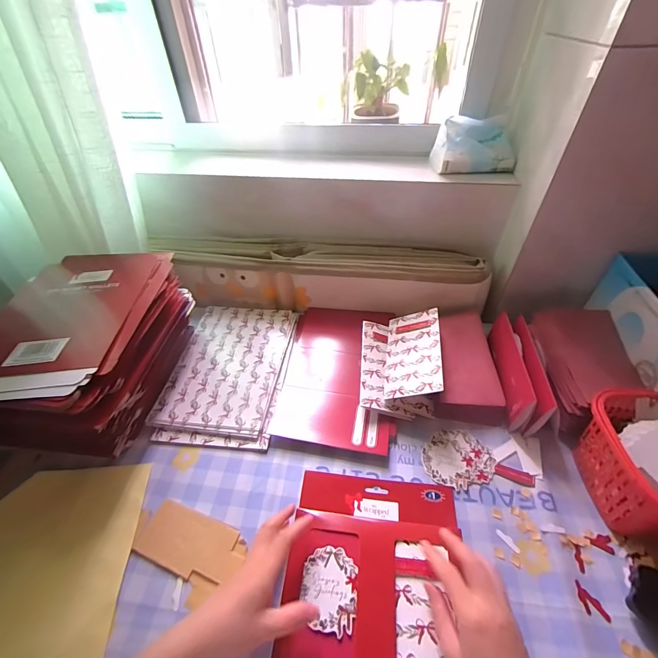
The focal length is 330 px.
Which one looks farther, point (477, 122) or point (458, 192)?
point (458, 192)

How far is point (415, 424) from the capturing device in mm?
495

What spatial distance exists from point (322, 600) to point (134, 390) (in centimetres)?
33.4

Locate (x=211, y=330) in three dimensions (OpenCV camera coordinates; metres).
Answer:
(-0.221, 0.003, 0.626)

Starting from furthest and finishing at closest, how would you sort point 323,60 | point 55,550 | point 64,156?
point 323,60 > point 64,156 > point 55,550

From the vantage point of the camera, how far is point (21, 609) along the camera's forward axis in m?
0.344

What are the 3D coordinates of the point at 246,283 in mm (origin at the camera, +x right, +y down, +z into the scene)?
(-161, -89, 649)

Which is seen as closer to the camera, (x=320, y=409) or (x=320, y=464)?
(x=320, y=464)

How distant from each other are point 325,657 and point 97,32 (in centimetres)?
79.4

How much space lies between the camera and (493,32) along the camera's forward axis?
20.86 inches

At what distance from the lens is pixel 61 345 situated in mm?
416

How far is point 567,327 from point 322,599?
514mm

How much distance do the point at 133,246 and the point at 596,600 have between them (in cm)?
81.9

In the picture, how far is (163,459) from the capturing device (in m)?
0.461

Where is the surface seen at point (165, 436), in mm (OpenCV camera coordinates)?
(-237, 155, 482)

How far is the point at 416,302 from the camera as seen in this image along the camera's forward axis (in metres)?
0.643

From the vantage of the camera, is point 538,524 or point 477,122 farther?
point 477,122

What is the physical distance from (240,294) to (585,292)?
63.7 centimetres

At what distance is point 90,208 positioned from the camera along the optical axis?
0.556 m

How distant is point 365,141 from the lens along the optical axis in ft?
2.854

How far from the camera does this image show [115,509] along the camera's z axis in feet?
1.353

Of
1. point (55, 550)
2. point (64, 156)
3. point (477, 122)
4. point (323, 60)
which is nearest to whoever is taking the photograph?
point (55, 550)

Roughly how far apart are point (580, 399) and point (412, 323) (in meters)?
0.252
